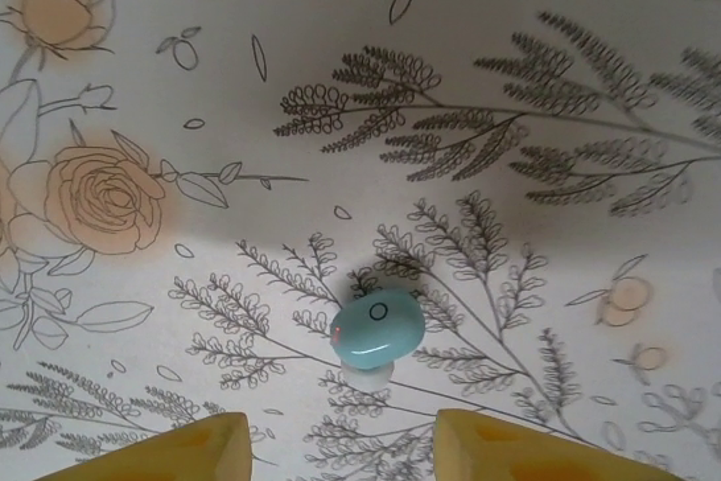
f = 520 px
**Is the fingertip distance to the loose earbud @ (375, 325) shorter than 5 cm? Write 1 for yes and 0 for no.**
1

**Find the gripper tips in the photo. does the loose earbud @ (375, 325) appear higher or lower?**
higher

